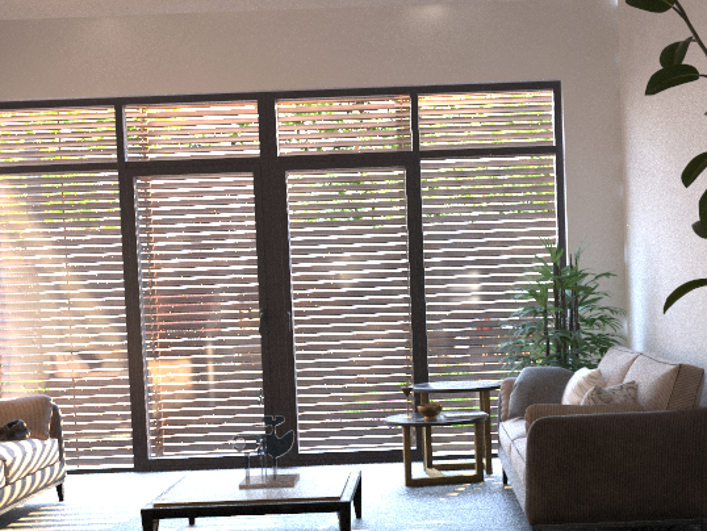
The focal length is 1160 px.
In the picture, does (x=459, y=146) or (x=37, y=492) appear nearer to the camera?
(x=37, y=492)

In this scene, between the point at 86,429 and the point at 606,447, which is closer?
the point at 606,447

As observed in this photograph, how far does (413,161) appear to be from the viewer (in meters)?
9.10

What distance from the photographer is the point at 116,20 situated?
9162mm

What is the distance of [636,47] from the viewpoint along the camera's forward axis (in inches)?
324

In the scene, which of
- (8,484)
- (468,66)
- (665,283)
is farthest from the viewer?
(468,66)

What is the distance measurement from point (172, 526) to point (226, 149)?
3444mm

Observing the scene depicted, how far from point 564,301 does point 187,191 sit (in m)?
3.10

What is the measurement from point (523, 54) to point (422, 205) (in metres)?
1.38

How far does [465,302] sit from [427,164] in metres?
1.12

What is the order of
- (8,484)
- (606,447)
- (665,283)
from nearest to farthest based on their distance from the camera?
(606,447) < (8,484) < (665,283)

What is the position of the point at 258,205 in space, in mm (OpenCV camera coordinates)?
(-732, -457, 9162)

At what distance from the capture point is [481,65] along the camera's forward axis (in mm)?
8991

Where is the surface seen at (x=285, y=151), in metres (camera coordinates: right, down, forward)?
(-0.52, -0.88, 9.24)

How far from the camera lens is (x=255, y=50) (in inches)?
358

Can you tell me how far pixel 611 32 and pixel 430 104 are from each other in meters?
1.48

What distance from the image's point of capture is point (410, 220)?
9091 mm

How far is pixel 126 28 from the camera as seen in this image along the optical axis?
30.0 feet

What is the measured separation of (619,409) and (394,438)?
3634 mm

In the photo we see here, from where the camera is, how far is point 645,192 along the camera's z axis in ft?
26.2

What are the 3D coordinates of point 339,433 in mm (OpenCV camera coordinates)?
(-108, 1326, 9162)

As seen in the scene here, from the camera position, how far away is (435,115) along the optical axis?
9.18m

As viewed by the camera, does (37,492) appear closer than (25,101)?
Yes
